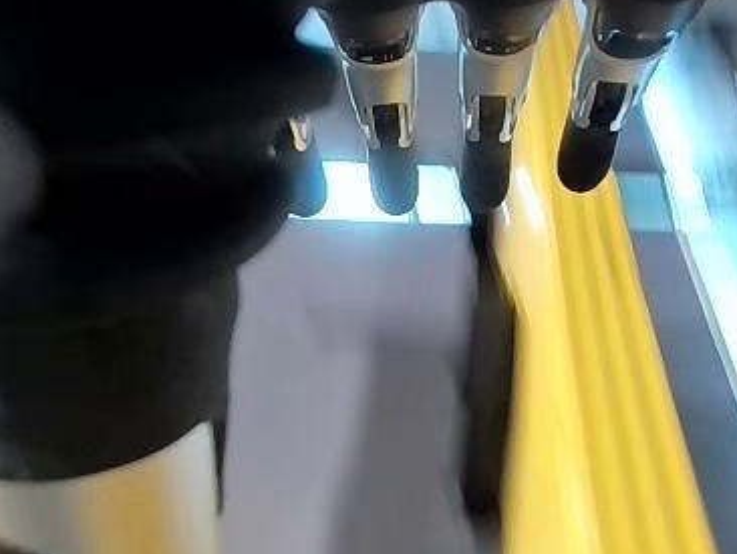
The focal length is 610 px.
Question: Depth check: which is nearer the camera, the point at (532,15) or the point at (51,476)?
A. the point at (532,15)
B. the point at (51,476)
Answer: B. the point at (51,476)

